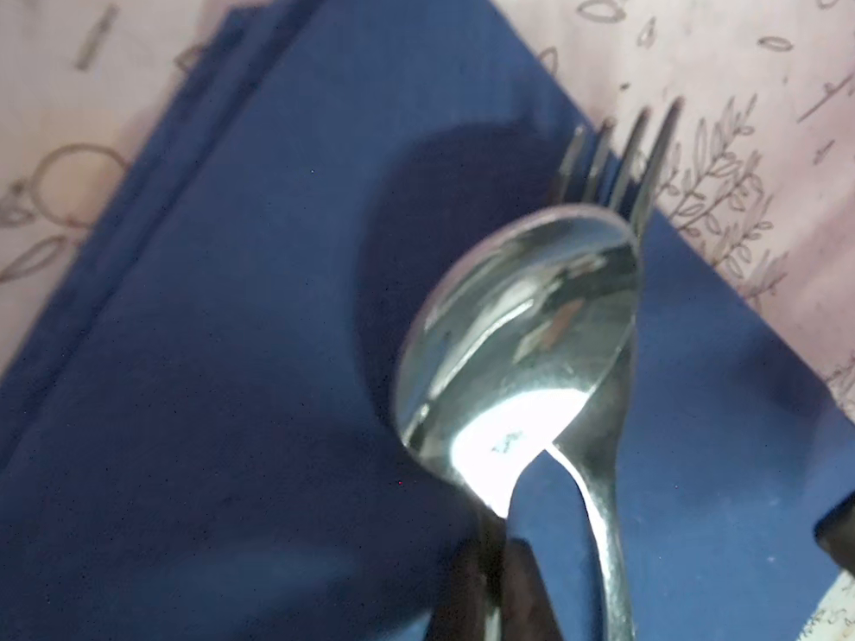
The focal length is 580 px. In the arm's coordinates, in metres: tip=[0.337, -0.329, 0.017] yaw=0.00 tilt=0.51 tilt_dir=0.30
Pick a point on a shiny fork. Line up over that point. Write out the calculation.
Shiny fork: pixel (585, 447)
Going straight down, the gripper lands at: (473, 544)
Gap right in the picture ~ 0.018 m
Gap up in the picture ~ 0.017 m
Picture right, in the arm's axes = (cos(yaw), sin(yaw)) = (cos(0.00), sin(0.00)) = (1.000, 0.000)
Picture up, in the arm's axes = (-sin(yaw), cos(yaw)) = (0.000, 1.000)
Move = gap right * picture right + gap up * picture up = 0.018 * (1.000, 0.000) + 0.017 * (0.000, 1.000) = (0.018, 0.017) m
Target = tip + move = (0.337, -0.329) + (0.018, 0.017) = (0.355, -0.312) m
Length of the move = sqrt(0.018**2 + 0.017**2) = 0.025 m
Lined up to begin with (within 0.02 m)? 0.025 >= 0.02, so no
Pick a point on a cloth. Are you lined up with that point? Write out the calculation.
Cloth: pixel (183, 545)
Going straight down, the gripper lands at: (473, 544)
Gap right in the picture ~ -0.041 m
Gap up in the picture ~ 0.023 m
Picture right, in the arm's axes = (cos(yaw), sin(yaw)) = (cos(0.00), sin(0.00)) = (1.000, 0.000)
Picture up, in the arm's axes = (-sin(yaw), cos(yaw)) = (0.000, 1.000)
Move = gap right * picture right + gap up * picture up = -0.041 * (1.000, 0.000) + 0.023 * (0.000, 1.000) = (-0.041, 0.023) m
Target = tip + move = (0.337, -0.329) + (-0.041, 0.023) = (0.296, -0.306) m
Length of the move = sqrt((-0.041)**2 + 0.023**2) = 0.047 m
Lined up (within 0.02 m)? 0.047 >= 0.02, so no
